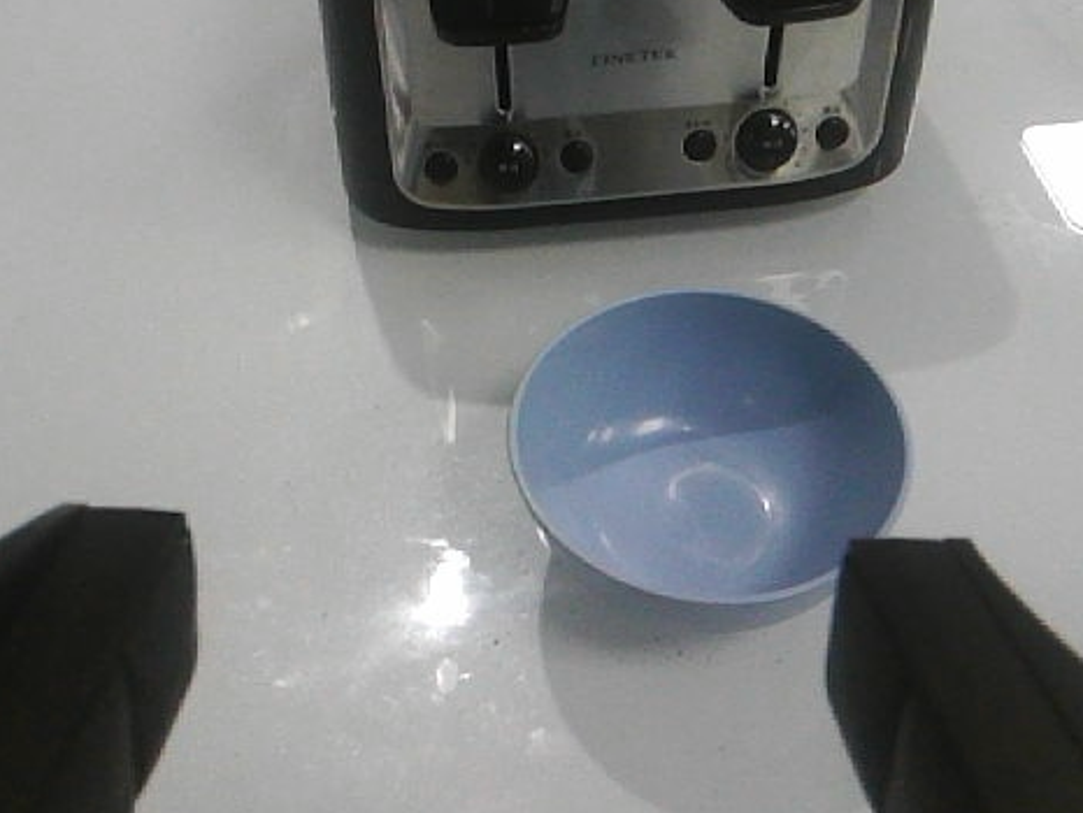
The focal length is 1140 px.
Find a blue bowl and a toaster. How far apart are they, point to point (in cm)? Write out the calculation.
Blue bowl: pixel (705, 442), depth ≈ 44.1 cm
Toaster: pixel (582, 24), depth ≈ 46.4 cm
Difference in the image plane ≈ 17.4 cm
Depth difference = 46.4 - 44.1 = 2.3 cm
Straight-line distance = √(difference in the image plane² + depth difference²) = √(17.4² + 2.3²) = 17.6 cm
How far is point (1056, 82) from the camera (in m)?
0.608
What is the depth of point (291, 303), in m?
0.515
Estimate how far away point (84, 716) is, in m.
0.081
